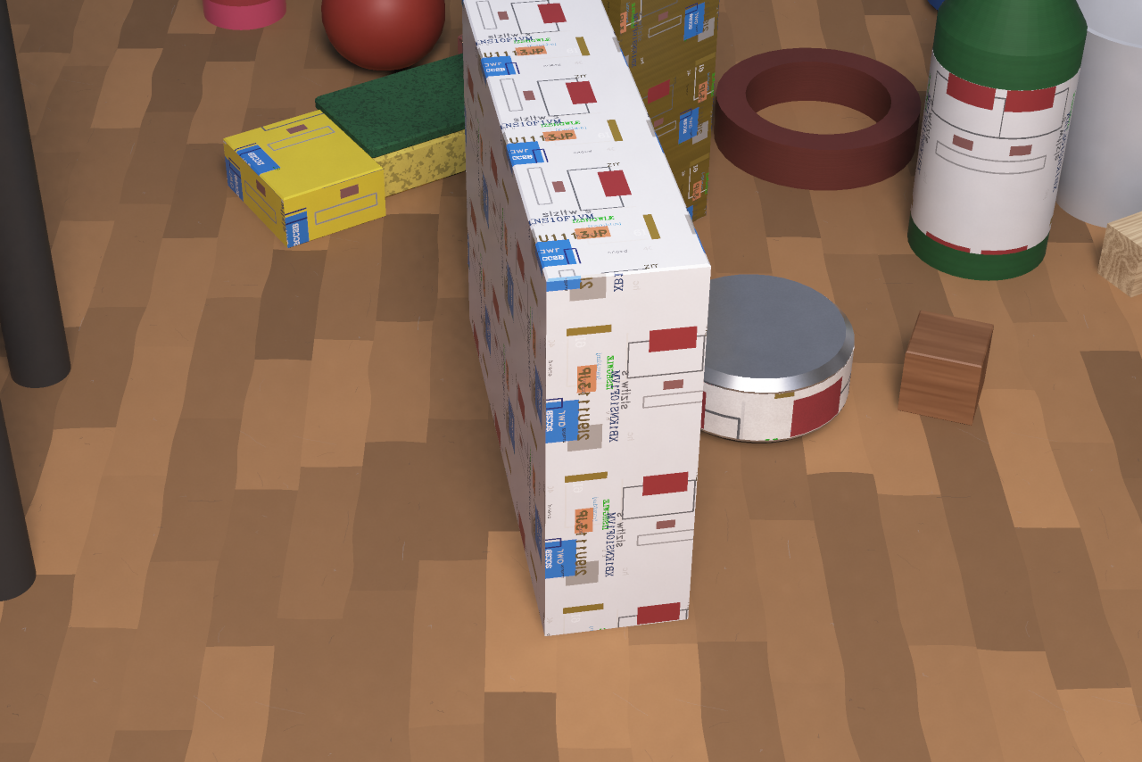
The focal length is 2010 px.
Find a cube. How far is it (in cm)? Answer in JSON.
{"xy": [945, 367], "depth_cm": 86.0}
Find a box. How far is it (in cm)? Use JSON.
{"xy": [583, 312], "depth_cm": 67.8}
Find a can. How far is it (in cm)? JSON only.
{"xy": [773, 360], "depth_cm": 85.2}
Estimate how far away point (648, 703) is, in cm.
74.3
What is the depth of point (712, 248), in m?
0.981
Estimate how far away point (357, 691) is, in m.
0.746
